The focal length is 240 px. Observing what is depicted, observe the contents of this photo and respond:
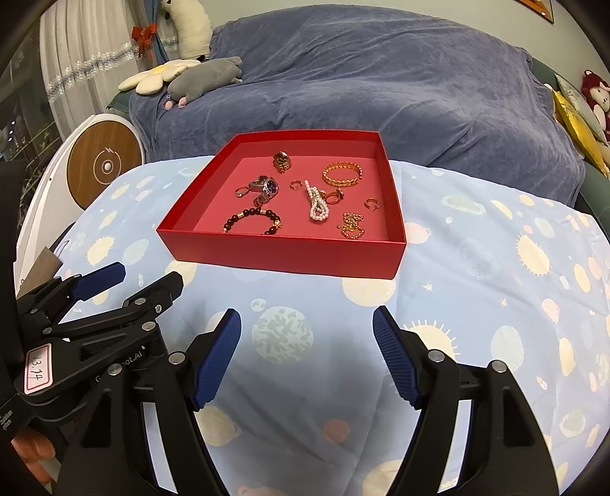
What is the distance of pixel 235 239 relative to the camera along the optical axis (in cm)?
19.8

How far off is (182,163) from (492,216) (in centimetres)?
56.8

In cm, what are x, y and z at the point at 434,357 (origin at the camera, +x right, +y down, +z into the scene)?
(4.6, 3.9, 6.8)

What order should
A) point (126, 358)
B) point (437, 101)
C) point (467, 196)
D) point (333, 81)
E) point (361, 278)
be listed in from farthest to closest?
point (333, 81) > point (437, 101) > point (467, 196) > point (361, 278) > point (126, 358)

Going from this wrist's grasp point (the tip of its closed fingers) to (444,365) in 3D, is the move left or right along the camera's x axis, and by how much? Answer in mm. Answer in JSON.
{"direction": "right", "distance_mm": 47}

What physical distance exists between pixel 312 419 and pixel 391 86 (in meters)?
1.031

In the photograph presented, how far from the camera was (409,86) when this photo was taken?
748mm

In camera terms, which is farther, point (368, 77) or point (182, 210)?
point (368, 77)

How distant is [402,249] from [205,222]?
0.237m

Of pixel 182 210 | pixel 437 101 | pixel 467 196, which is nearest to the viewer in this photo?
pixel 182 210

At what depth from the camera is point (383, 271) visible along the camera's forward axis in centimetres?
20.1

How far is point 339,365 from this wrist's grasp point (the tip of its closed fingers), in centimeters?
6.9

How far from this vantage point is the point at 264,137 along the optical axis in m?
0.362

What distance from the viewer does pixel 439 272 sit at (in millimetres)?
208

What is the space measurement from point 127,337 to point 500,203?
443mm

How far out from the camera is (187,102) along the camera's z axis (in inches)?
33.85

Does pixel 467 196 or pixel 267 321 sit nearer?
pixel 267 321

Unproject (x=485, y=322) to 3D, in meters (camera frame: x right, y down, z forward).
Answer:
(0.170, 0.071, 0.165)

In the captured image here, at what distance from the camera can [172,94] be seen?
85.3cm

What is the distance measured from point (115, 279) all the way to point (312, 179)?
0.279 meters

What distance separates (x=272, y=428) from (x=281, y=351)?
0.209 ft

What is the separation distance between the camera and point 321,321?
0.625 ft

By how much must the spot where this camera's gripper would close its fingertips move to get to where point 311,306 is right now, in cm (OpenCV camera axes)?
(0.5, 1.4, 7.1)

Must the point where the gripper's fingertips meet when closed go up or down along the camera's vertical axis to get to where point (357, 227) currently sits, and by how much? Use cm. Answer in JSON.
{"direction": "up", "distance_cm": 5.9}

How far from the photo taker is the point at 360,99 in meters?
0.671

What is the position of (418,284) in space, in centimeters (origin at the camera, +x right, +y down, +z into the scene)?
(10.7, 3.5, 20.3)

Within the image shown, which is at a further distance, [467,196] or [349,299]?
[467,196]
